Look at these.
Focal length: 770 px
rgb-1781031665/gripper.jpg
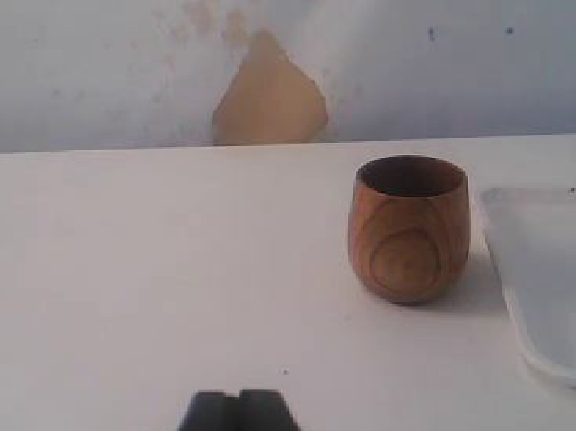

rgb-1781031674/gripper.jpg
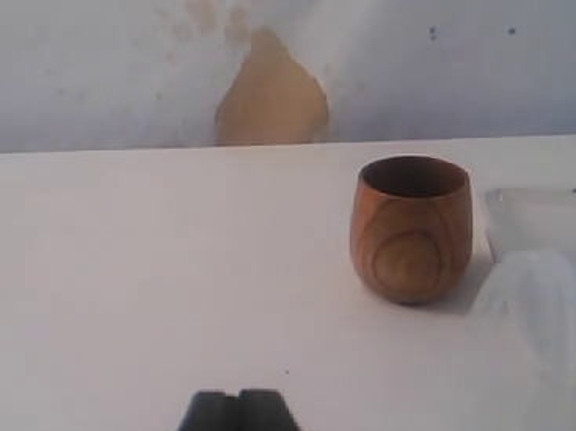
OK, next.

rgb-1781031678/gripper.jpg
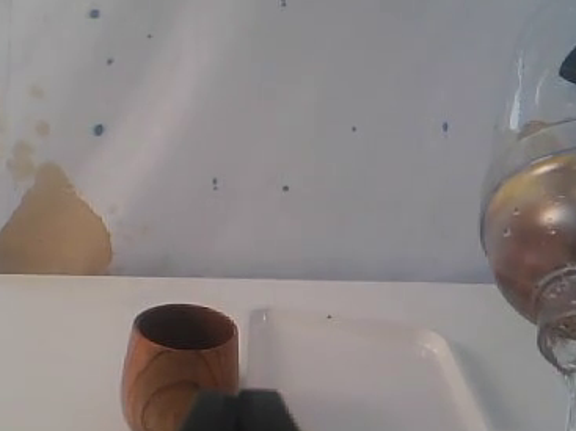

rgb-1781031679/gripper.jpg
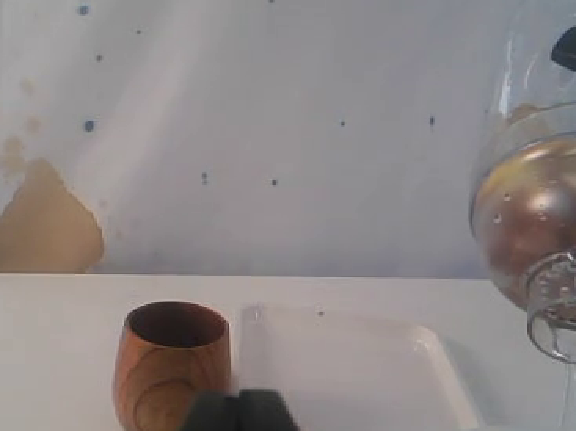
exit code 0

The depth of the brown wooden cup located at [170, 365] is 15.4 inches.
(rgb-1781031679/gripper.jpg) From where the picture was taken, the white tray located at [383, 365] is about 21.0 inches away.
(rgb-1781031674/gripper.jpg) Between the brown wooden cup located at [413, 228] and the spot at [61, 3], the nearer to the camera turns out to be the brown wooden cup located at [413, 228].
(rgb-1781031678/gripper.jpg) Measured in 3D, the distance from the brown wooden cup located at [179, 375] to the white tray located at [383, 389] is 6.6 inches.
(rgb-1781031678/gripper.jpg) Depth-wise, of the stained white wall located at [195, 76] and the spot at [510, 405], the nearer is the spot at [510, 405].
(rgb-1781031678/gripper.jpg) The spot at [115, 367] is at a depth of 19.2 inches.
